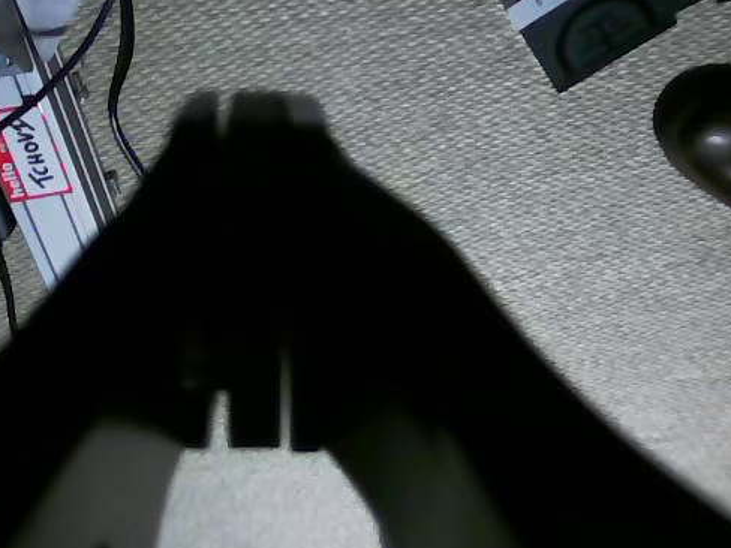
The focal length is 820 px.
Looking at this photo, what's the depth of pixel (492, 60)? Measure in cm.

roughly 67.4 centimetres

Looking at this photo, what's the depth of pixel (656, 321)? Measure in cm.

roughly 86.8 centimetres

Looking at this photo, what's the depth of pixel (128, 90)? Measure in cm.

roughly 63.1 centimetres

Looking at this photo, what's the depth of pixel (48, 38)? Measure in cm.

roughly 53.1 centimetres

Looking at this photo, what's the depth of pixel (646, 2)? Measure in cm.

roughly 59.4 centimetres

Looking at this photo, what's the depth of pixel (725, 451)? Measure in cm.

roughly 99.3 centimetres

